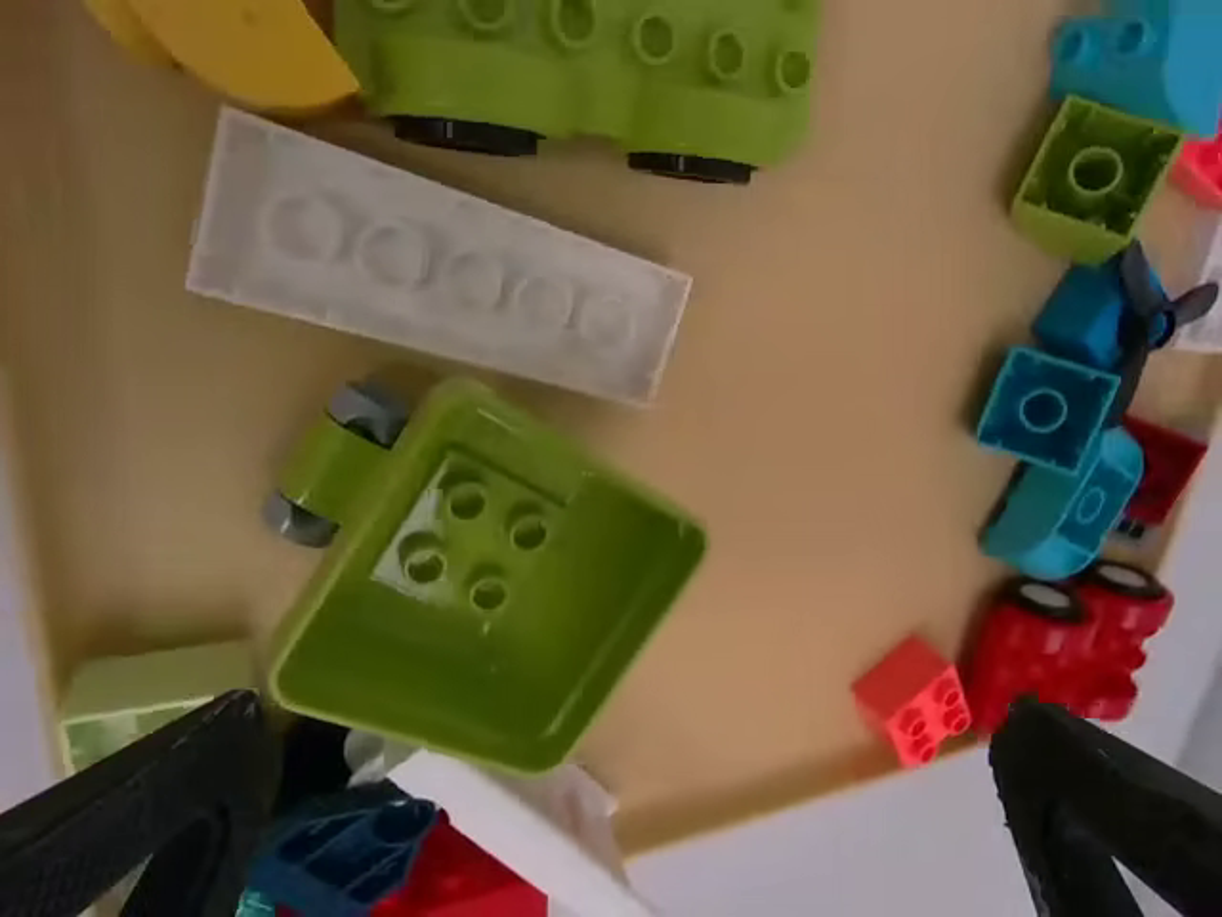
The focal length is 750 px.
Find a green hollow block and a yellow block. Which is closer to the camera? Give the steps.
Green hollow block: pixel (1096, 172), depth ≈ 20.7 cm
Yellow block: pixel (260, 52), depth ≈ 10.8 cm
Compare the depths: 10.8 < 20.7
Answer: yellow block
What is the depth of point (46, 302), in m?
0.13
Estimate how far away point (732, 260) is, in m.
0.19
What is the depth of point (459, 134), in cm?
13.4
